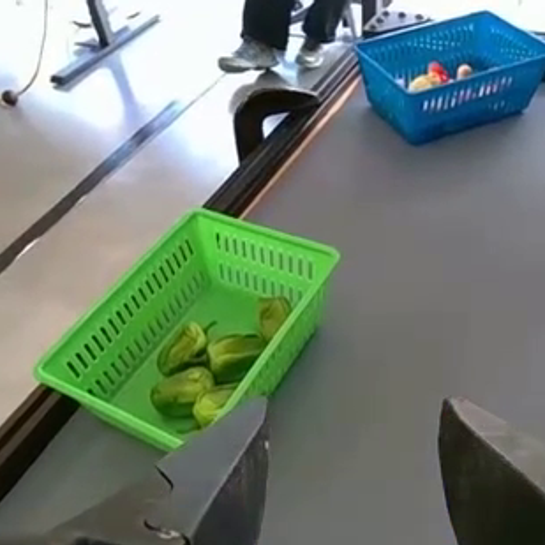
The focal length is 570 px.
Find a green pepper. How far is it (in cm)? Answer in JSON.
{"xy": [173, 395], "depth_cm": 33.5}
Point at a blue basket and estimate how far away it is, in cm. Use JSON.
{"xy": [475, 41], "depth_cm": 57.7}
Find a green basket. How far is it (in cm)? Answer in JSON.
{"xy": [221, 263], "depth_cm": 40.0}
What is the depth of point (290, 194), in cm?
48.5
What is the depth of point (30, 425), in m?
0.332
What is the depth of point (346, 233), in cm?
44.5
